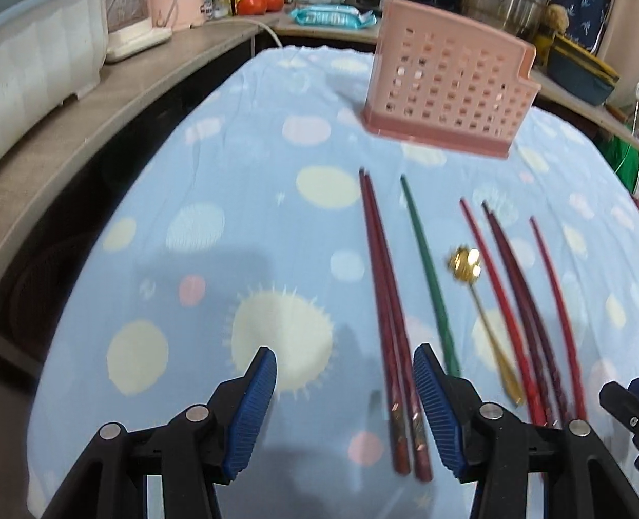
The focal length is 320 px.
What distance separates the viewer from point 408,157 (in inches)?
11.54

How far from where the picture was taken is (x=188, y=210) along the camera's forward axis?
0.23m

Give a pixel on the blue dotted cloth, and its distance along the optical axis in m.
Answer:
[219,263], 0.208 m

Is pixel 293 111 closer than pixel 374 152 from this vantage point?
No

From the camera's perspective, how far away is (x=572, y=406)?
5.99 inches

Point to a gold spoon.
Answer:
(482, 309)

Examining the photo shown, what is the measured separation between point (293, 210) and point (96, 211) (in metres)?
0.51

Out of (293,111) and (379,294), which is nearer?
(379,294)

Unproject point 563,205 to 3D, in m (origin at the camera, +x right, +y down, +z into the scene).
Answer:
(0.280, -0.065, 0.281)

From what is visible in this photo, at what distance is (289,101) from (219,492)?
379 mm

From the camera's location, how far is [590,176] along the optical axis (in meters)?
0.34

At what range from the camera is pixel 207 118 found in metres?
0.32

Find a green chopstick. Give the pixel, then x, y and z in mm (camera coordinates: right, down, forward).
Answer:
(431, 274), at (78, 10, 211)

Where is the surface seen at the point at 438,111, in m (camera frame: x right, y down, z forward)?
(0.120, -0.154, 0.284)

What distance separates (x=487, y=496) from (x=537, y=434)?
0.104 feet

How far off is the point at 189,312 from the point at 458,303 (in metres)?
0.18

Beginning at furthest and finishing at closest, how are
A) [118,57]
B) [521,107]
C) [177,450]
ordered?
[118,57] → [521,107] → [177,450]

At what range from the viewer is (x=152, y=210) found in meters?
0.23

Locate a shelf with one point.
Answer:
(86, 104)

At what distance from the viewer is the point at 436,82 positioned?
261mm

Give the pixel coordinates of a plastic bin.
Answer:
(8,90)

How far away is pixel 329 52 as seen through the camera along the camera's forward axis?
0.48 m
